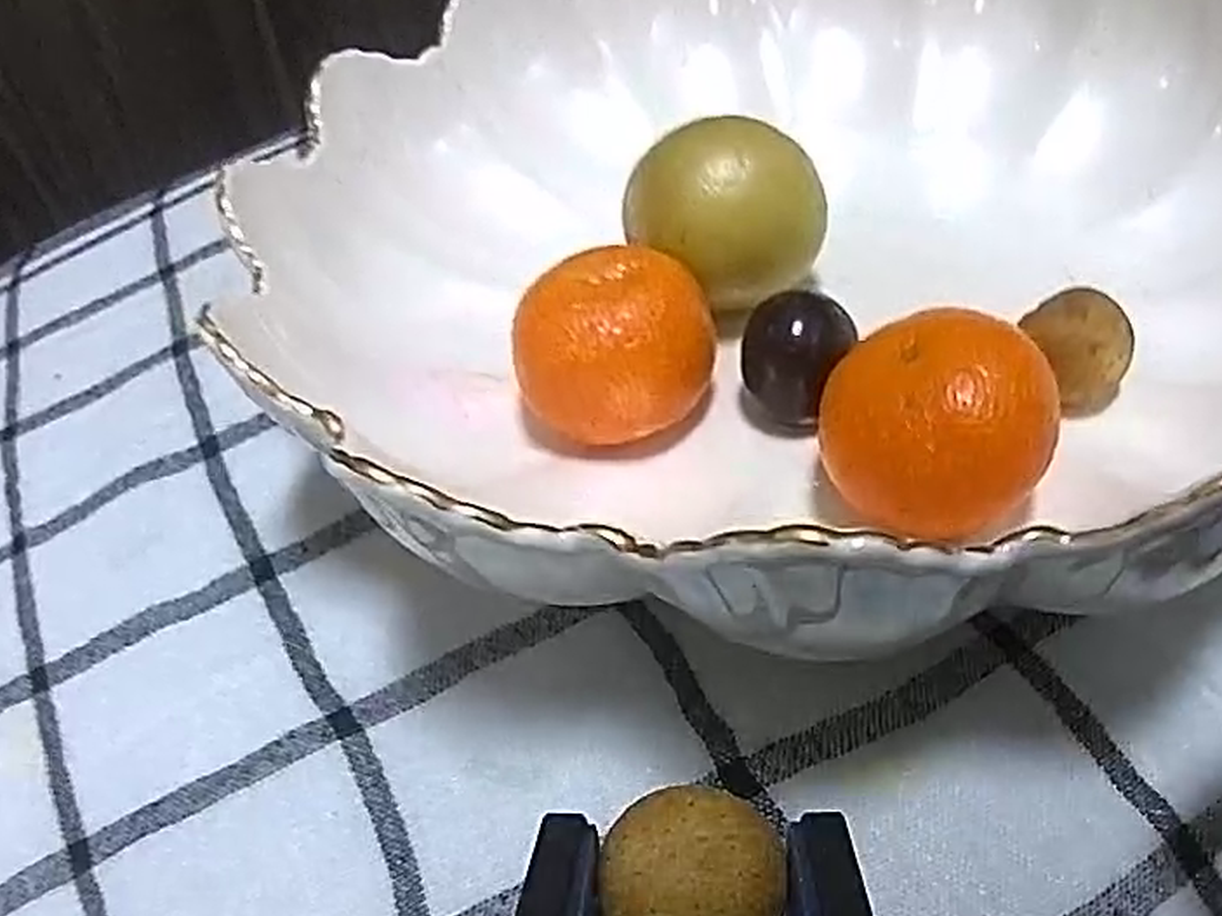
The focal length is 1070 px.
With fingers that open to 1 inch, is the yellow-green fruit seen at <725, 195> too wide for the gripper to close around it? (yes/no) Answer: Yes
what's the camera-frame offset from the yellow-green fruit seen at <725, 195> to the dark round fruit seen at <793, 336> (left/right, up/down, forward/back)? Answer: Right 0.5 inches, down 1.4 inches, back 0.4 inches
